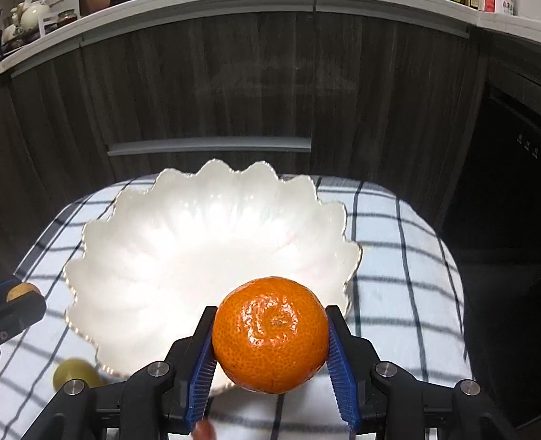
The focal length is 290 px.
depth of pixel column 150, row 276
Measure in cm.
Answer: 30.8 cm
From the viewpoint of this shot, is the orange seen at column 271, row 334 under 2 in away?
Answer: nope
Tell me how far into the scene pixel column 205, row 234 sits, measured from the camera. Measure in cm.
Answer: 35.9 cm
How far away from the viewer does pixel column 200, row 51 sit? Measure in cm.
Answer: 57.3 cm
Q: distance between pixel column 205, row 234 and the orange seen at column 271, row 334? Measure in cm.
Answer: 28.0 cm
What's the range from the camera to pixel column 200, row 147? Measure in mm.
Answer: 724 mm
